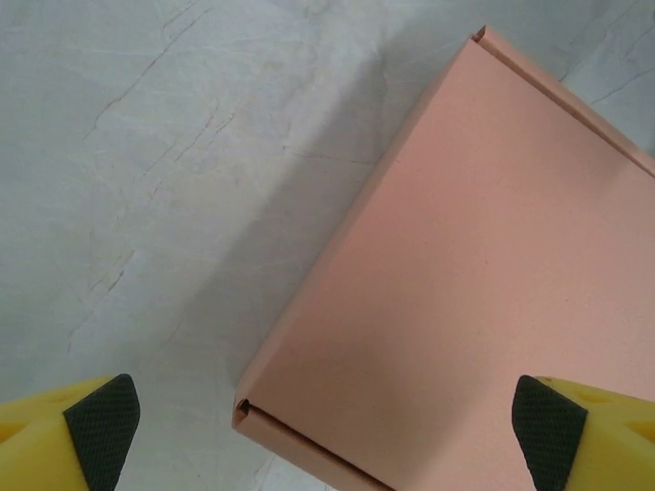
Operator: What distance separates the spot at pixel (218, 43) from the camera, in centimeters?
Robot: 16.2 centimeters
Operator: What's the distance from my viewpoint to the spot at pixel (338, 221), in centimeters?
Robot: 16.3 centimeters
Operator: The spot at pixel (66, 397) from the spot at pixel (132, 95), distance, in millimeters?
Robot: 117 millimeters
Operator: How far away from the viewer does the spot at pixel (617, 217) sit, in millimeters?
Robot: 141 millimeters
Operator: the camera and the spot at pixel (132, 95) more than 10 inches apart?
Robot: No
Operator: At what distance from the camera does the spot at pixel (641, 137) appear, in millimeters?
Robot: 202 millimeters
